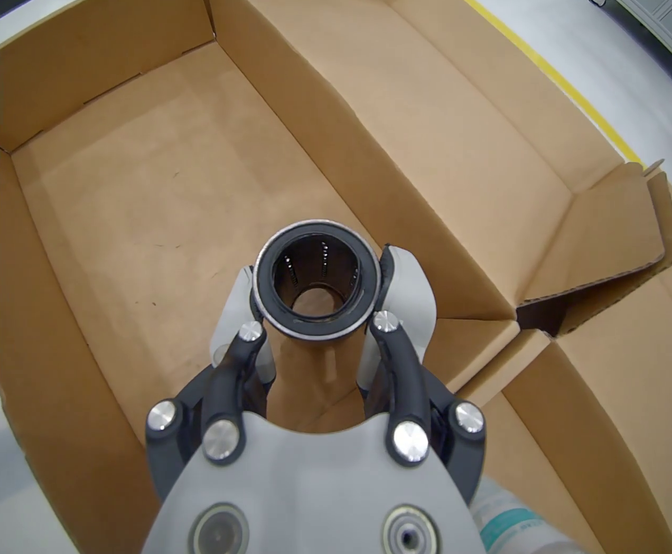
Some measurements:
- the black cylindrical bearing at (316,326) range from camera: 0.099 metres
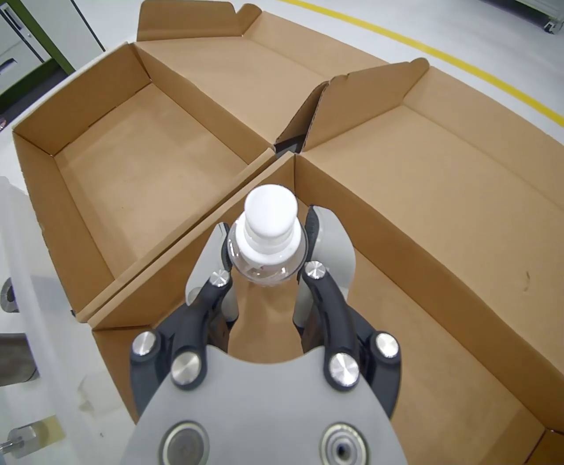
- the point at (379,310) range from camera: 0.186 metres
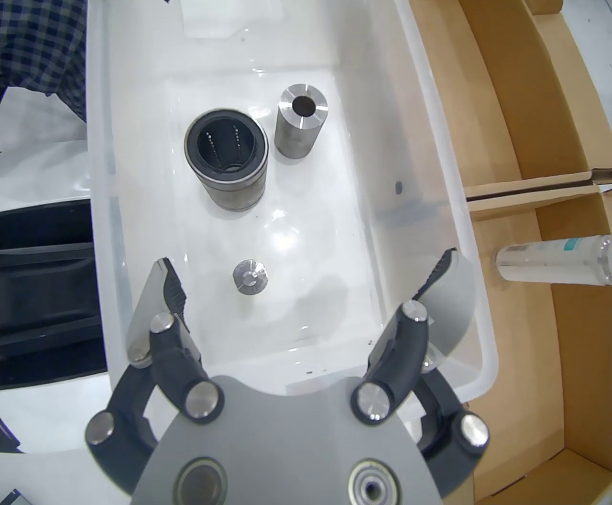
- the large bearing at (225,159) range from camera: 0.191 metres
